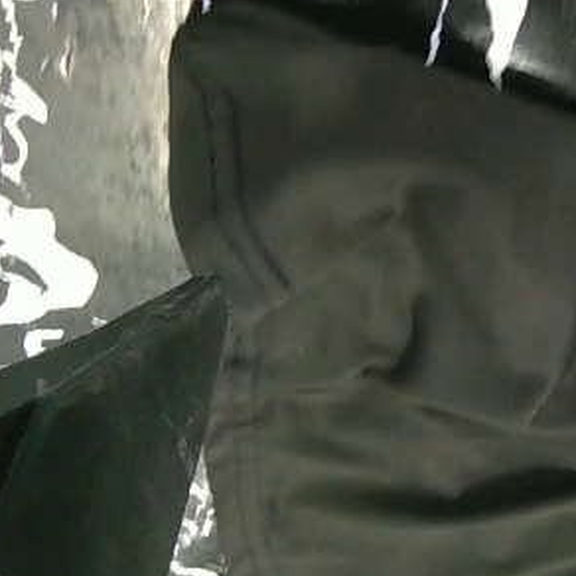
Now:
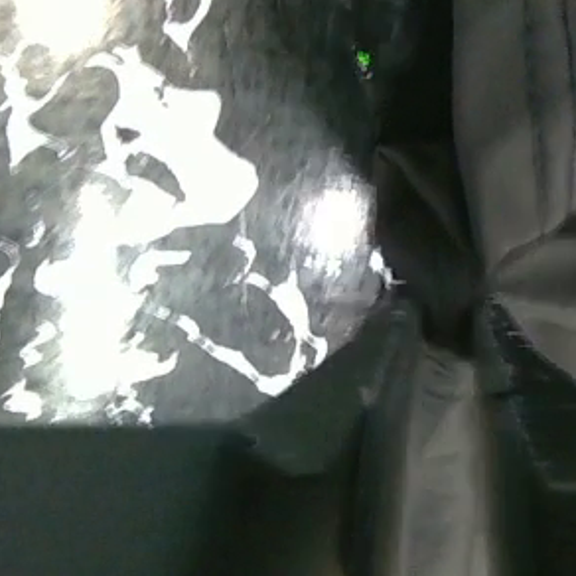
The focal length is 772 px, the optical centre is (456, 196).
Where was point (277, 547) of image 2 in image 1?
on the gripper
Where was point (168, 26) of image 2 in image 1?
[4, 168]
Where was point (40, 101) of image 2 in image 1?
out of view
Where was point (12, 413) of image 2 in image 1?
out of view
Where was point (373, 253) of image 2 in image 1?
hidden
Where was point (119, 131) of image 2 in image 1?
out of view
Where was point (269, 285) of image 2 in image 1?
hidden
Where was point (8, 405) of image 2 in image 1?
out of view
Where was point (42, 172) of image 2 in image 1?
out of view
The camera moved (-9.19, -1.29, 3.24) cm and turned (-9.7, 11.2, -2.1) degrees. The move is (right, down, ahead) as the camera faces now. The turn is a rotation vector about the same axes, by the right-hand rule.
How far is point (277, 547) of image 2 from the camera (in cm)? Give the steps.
In image 1: it moves with the camera, so can't triangulate
Depth by eye ≈ 3.3 cm
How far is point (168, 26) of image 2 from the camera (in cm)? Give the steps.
In image 1: (4, 168)
Lens distortion: small
With the camera's turn undone = (4, 168) rotated by (9.7, -11.2, 2.1) degrees = (-240, -3)
Shift in x = -240 - 168 = -408 px
Pixels from centre = -240 - 456 = -696 px
Depth = (focal length × move right - pixels from centre × move ahead) / shift = (772 × (-9.19) - (-696) × 3.24) / (-408) = (-7094.68 - (-2255.04)) / (-408) = -4839.64 / (-408) = 11.9 cm
